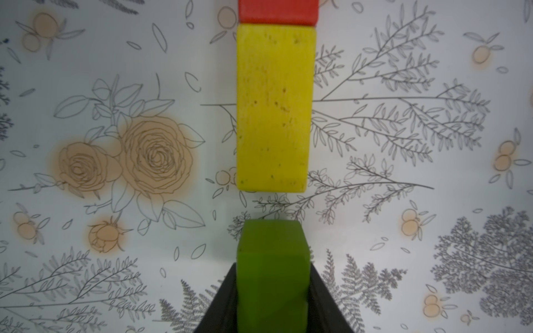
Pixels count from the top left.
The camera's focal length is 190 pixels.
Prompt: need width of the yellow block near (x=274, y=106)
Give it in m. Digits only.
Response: 0.029

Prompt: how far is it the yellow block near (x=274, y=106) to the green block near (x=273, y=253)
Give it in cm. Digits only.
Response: 5.4

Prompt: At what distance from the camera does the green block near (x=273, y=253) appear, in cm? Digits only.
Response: 7.4

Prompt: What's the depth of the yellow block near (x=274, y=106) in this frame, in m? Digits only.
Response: 0.073

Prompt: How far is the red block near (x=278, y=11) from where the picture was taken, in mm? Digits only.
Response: 68

